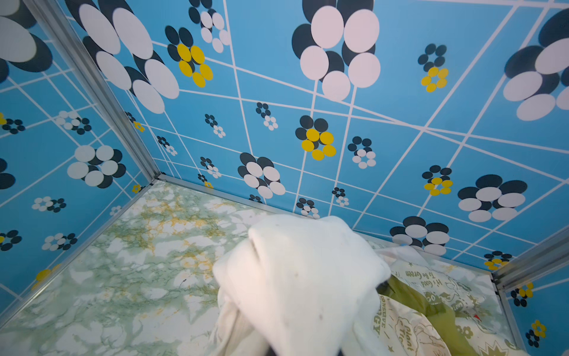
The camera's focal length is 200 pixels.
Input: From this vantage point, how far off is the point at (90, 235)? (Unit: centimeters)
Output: 62.4 cm.
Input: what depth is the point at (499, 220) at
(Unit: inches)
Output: 17.4 in.
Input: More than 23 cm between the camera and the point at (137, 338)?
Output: Yes.
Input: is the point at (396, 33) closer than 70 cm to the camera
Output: Yes.
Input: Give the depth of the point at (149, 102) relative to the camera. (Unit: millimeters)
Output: 545 mm.
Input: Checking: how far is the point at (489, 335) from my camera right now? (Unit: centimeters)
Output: 31.9 cm.
